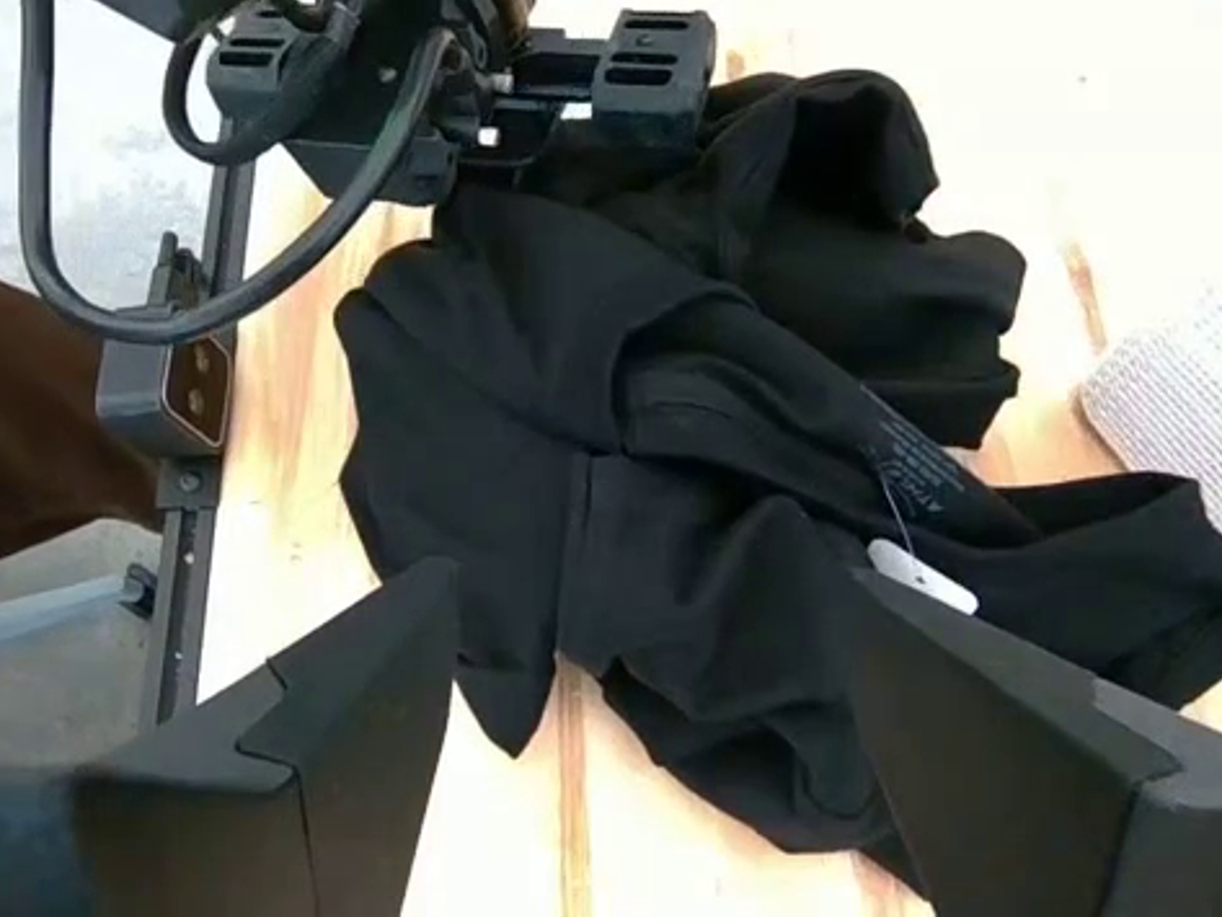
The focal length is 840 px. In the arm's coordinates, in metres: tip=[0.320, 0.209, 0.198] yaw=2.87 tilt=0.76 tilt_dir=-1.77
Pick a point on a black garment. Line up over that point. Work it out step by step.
Black garment: pixel (670, 352)
Spot straight below the gripper: (644, 729)
Error right in the image ≈ 0.011 m
Error up in the image ≈ 0.106 m
Image right, in the arm's axes = (cos(yaw), sin(yaw)) = (cos(2.87), sin(2.87)) = (-0.963, 0.268)
Image up, in the arm's axes = (-sin(yaw), cos(yaw)) = (-0.268, -0.963)
Move = error right × image right + error up × image up = 0.011 × (-0.963, 0.268) + 0.106 × (-0.268, -0.963) = (-0.039, -0.099) m
Goal = tip + move = (0.320, 0.209) + (-0.039, -0.099) = (0.281, 0.110) m
Length of the move = √((-0.039)² + (-0.099)²) = 0.106 m
Lined up already (within 0.02 m)? 0.106 ≥ 0.02, so no
